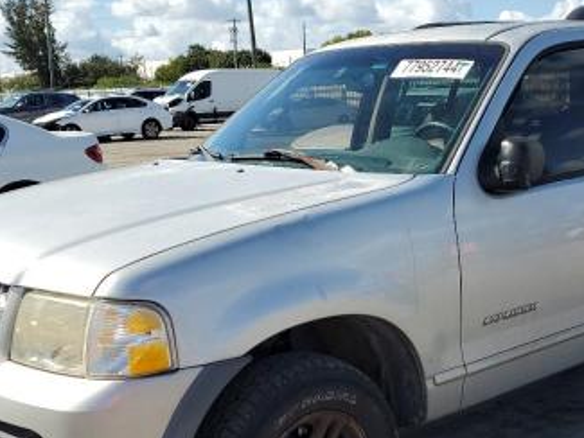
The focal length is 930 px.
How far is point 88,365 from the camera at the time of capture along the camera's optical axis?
2.61 metres

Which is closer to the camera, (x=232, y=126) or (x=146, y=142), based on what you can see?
(x=232, y=126)

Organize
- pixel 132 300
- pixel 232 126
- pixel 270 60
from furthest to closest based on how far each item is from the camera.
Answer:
pixel 270 60, pixel 232 126, pixel 132 300

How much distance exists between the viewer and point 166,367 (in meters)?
2.61

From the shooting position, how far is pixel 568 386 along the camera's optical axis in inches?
191

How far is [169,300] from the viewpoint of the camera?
2619 mm

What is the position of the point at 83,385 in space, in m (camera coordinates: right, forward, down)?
(-0.57, 2.60, 0.46)

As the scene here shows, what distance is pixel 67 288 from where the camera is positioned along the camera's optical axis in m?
2.68

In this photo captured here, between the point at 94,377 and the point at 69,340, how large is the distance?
0.14 metres

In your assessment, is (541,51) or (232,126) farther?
(232,126)

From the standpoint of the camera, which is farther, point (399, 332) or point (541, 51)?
point (541, 51)

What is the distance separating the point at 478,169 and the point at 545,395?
73.9 inches

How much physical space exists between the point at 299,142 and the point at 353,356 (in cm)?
102

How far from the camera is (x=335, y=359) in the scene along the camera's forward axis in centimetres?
300

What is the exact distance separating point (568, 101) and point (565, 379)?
71.8 inches

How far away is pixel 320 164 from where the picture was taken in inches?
145

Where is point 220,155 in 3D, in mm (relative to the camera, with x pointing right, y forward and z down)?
(-310, 4166, -276)

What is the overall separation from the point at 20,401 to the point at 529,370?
1.97 meters

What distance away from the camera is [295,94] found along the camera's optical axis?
14.1ft

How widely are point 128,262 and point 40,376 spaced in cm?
41

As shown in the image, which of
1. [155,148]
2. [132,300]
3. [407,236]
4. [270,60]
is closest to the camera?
[132,300]

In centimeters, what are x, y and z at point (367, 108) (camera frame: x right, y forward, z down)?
(32, 395, -46)

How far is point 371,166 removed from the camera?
3575 mm
